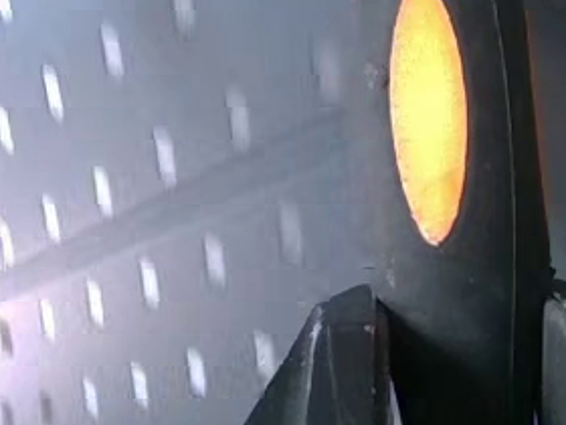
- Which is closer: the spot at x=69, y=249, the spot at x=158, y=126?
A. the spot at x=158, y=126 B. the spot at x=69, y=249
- A.
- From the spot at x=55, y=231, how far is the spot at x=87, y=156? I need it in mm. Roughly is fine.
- 24 mm.
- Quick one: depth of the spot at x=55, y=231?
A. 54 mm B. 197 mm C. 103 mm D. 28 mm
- B.
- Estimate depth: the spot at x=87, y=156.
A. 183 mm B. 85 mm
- A.
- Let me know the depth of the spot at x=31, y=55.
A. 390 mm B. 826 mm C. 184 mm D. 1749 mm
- C.
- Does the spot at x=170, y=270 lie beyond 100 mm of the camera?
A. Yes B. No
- A.
